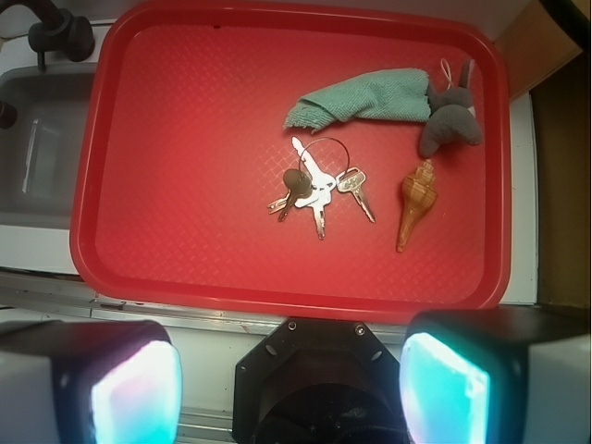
[request] Where along the depth axis is the gray animal near [449, 120], counting from the camera in millimetres? Digits only.
[reply] 270
[request] Less than 200 millimeters from the camera: is that where the spot at [403, 16] is? Write 1 for yes and 0 for no.
[reply] 0
[request] So how far away from us is the spot at [346, 326] in this picture in millimetres? Digits only.
[reply] 279
[request] Could you estimate how far the spot at [284, 132] is from the camera in millimetres? Digits only.
[reply] 309
[request] What's the distance to the spot at [349, 321] from the camera position in millimetres? Digits only.
[reply] 281
[request] Give me the range from the camera to the spot at [366, 73]. Use millimetres. Digits only.
[reply] 301
[request] From the camera, how far is the spot at [113, 204] in millimetres? Digits only.
[reply] 303
